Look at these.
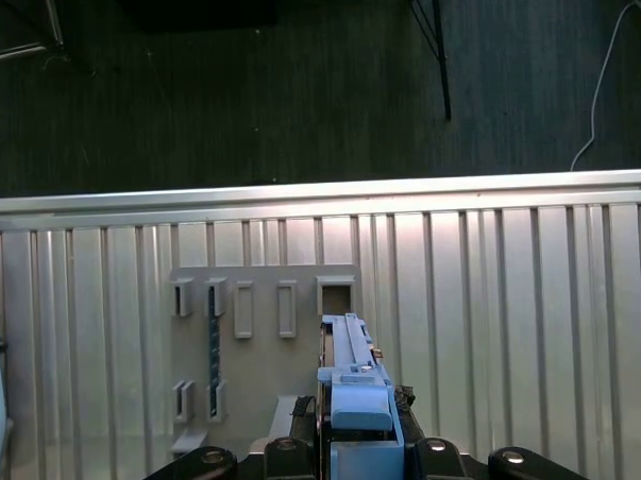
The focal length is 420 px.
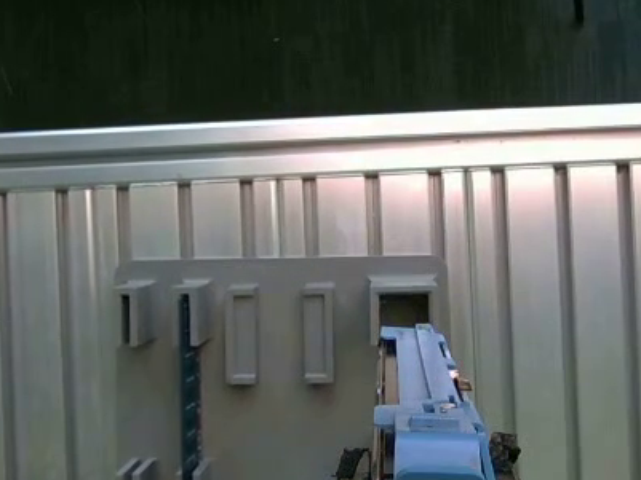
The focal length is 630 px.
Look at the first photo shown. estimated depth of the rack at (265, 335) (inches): 17.8
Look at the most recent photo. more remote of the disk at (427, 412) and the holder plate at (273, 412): holder plate
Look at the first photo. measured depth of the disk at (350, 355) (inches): 7.3
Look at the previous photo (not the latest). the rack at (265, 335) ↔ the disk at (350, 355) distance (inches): 11.0
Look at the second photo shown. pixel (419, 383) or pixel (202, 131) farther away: pixel (202, 131)
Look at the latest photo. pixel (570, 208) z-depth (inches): 15.1
